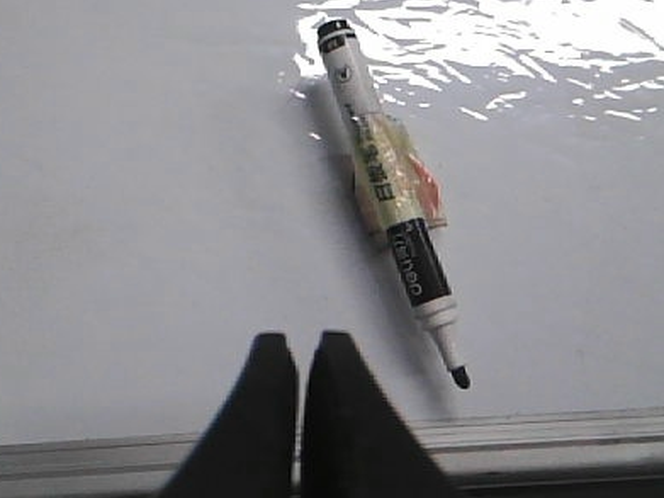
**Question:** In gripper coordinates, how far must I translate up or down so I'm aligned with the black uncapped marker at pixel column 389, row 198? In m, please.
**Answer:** The gripper should go 0.043 meters down.

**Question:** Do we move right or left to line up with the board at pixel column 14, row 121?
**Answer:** That's left.

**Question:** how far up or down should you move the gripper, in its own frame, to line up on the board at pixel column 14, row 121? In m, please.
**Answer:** Shift 0.028 meters down.

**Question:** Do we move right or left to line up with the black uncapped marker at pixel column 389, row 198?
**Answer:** That's right.

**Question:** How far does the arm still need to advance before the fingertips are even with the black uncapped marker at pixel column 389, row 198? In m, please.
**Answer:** Approximately 0.167 meters.

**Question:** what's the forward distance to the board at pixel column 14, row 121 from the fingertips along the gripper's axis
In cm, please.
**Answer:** 20.7 centimeters in the pointing direction.

